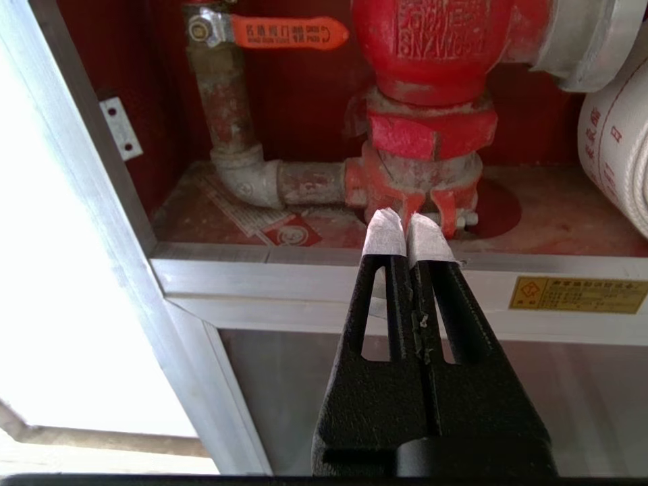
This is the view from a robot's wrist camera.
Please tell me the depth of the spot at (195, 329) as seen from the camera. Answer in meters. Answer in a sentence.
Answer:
The distance from the camera to the spot at (195, 329) is 0.379 meters.
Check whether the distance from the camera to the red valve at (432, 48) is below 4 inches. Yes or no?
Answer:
no
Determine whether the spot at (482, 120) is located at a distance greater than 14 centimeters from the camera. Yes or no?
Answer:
yes
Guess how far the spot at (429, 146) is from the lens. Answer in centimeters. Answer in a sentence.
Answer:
The spot at (429, 146) appears at a camera distance of 28.0 centimeters.
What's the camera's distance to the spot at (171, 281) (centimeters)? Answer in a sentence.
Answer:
The spot at (171, 281) appears at a camera distance of 34.2 centimeters.
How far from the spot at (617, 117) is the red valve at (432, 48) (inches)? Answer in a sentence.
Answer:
A string stretched from the red valve at (432, 48) to the spot at (617, 117) would measure 5.6 inches.
